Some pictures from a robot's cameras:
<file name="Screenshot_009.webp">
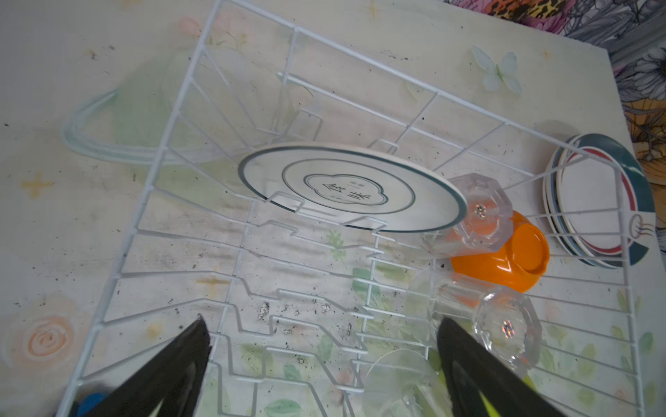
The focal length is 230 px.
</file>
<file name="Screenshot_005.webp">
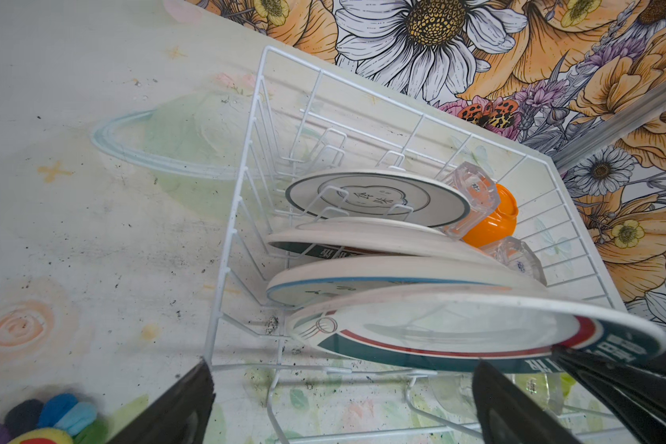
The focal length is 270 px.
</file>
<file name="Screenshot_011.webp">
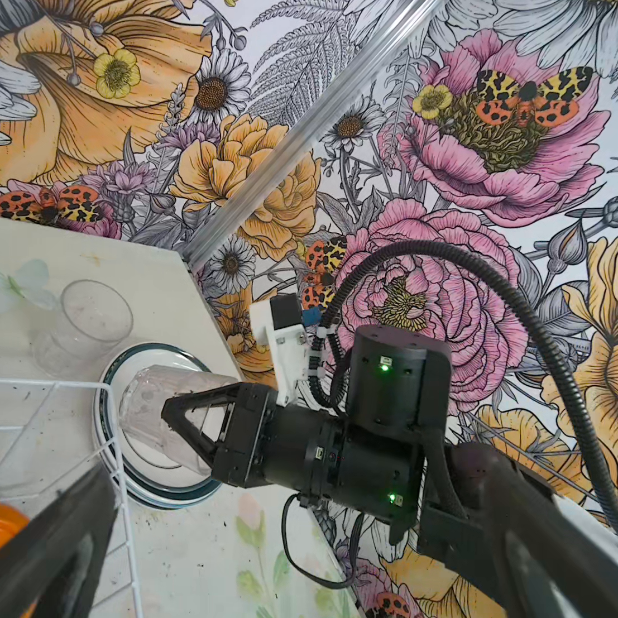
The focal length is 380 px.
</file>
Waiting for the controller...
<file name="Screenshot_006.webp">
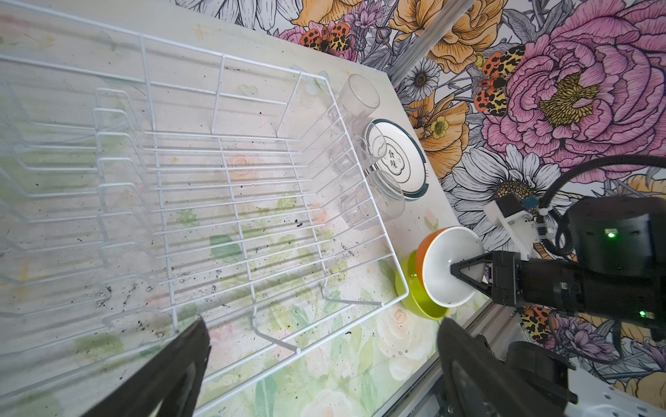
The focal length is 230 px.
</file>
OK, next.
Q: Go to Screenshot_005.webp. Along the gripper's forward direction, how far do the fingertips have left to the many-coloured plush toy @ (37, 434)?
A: 37 mm
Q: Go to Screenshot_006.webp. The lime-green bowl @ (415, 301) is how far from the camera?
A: 376 mm
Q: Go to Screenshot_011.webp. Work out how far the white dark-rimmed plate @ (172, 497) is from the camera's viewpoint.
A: 413 mm
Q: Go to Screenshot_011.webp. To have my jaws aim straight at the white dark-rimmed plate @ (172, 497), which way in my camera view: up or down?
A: down
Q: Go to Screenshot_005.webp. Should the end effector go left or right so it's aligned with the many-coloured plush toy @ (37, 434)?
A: left
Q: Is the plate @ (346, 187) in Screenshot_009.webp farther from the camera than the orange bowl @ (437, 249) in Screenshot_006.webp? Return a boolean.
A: false
